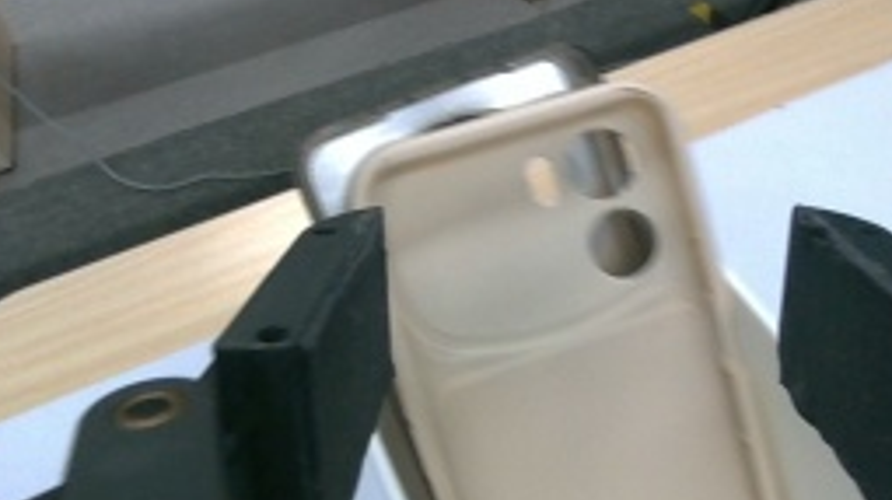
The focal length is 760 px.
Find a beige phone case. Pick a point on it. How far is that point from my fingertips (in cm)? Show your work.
Where the fingertips would meet: pixel (588, 260), depth ≈ 11.4 cm
Beige phone case: pixel (582, 428), depth ≈ 18.9 cm
Ahead = object depth - fingertip depth = 18.9 - 11.4 = 7.5 cm
Right of the fingertips ≈ 0.5 cm
Down from the fingertips ≈ 4.7 cm
Straight-line distance = √(ahead² + right² + down²) = √(7.5² + 0.5² + 4.7²) = 8.9 cm
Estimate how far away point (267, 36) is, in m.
1.78
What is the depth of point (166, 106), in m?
1.61
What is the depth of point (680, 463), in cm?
19.3
